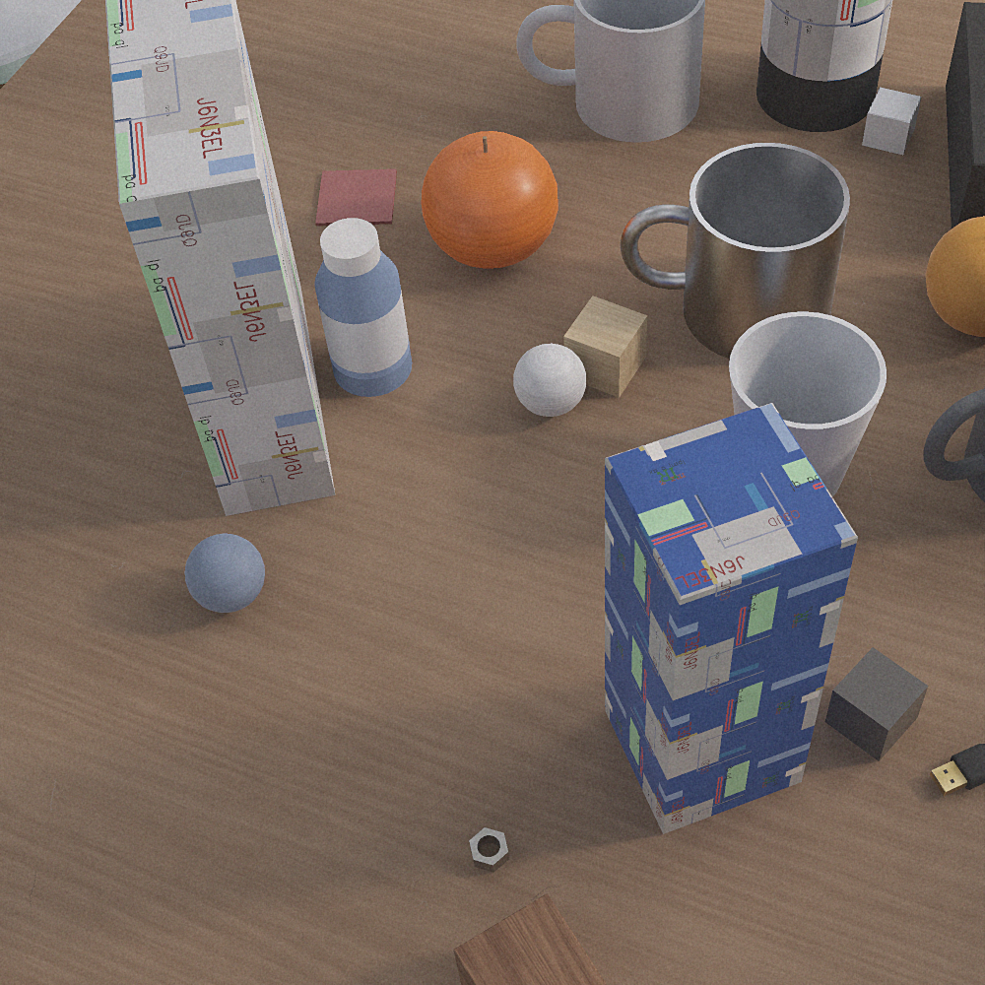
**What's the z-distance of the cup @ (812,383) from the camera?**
79.6 cm.

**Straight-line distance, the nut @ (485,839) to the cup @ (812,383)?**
29.1 cm.

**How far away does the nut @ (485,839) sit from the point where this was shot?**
69.4 cm.

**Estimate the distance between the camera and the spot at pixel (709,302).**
83.9 cm.

